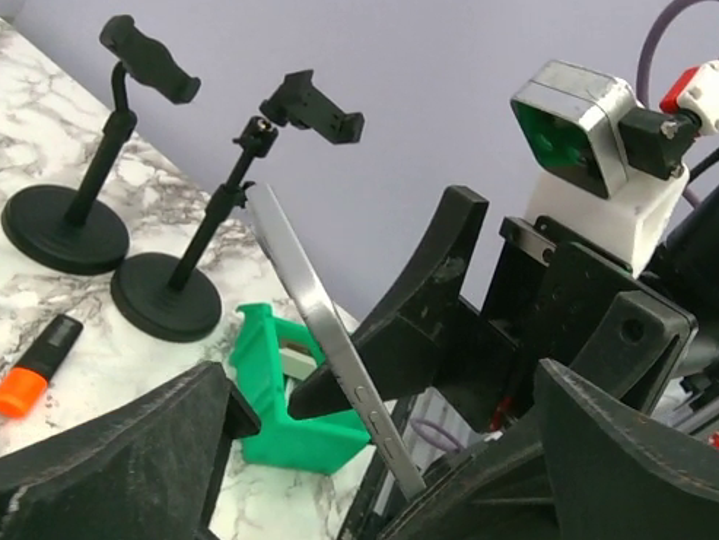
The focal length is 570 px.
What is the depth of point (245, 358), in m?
0.577
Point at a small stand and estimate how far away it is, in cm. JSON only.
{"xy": [59, 225], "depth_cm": 54.6}
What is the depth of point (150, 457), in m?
0.105
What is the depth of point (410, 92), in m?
0.690
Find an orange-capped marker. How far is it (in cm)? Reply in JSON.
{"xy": [29, 375], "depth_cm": 42.8}
